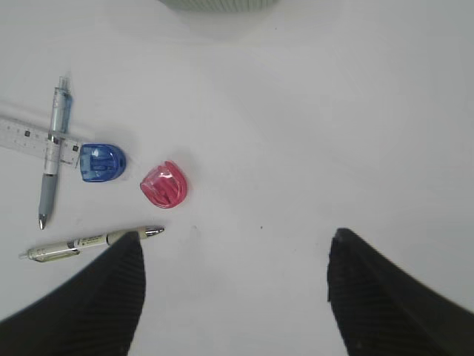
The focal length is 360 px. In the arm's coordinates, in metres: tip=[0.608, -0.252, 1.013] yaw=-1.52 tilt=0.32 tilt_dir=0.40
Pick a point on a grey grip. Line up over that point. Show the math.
Grey grip: pixel (49, 181)
Where the gripper would land: (257, 161)
Gap right in the image ≈ -0.201 m
Gap up in the image ≈ -0.019 m
Image right, in the arm's axes = (cos(yaw), sin(yaw)) = (cos(-1.52), sin(-1.52)) = (0.051, -0.999)
Image up, in the arm's axes = (-sin(yaw), cos(yaw)) = (0.999, 0.051)
Move = gap right × image right + gap up × image up = -0.201 × (0.051, -0.999) + (-0.019) × (0.999, 0.051) = (-0.029, 0.200) m
Target = tip + move = (0.608, -0.252) + (-0.029, 0.200) = (0.579, -0.052) m
Distance to move = √((-0.029)² + 0.200²) = 0.202 m
Lined up already (within 0.02 m)? 0.202 ≥ 0.02, so no
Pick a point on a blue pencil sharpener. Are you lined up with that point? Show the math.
Blue pencil sharpener: pixel (102, 159)
Where the gripper would land: (257, 161)
Gap right in the image ≈ -0.145 m
Gap up in the image ≈ 0.002 m
Image right, in the arm's axes = (cos(yaw), sin(yaw)) = (cos(-1.52), sin(-1.52)) = (0.051, -0.999)
Image up, in the arm's axes = (-sin(yaw), cos(yaw)) = (0.999, 0.051)
Move = gap right × image right + gap up × image up = -0.145 × (0.051, -0.999) + 0.002 × (0.999, 0.051) = (-0.005, 0.145) m
Target = tip + move = (0.608, -0.252) + (-0.005, 0.145) = (0.603, -0.107) m
Distance to move = √((-0.005)² + 0.145²) = 0.145 m
Lined up (within 0.02 m)? 0.145 ≥ 0.02, so no
